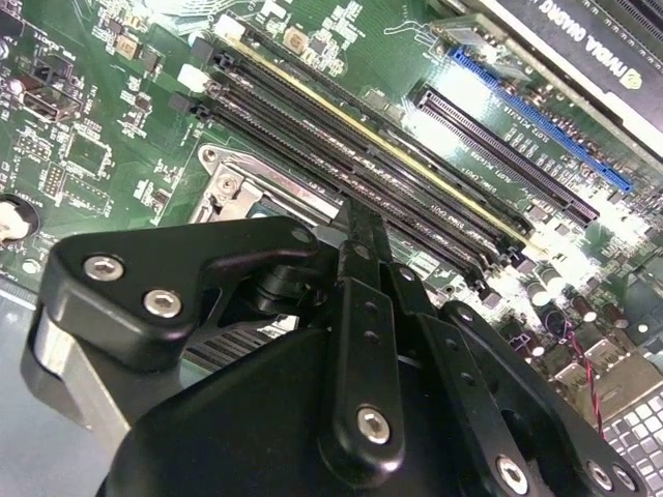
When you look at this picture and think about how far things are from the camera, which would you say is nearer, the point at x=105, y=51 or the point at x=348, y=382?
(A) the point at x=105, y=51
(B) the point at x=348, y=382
(B) the point at x=348, y=382
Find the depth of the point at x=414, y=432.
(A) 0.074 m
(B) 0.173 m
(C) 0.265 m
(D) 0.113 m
(A) 0.074 m
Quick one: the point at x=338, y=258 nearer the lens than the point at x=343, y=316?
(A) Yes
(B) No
(B) No
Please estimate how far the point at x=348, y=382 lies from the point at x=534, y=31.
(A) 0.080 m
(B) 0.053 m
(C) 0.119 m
(A) 0.080 m
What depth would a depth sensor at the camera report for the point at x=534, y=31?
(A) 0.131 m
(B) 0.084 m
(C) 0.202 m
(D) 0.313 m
(B) 0.084 m
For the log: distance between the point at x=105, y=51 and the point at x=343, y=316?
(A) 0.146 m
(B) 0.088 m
(A) 0.146 m
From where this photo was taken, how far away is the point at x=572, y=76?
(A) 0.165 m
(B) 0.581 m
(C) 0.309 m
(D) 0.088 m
(D) 0.088 m
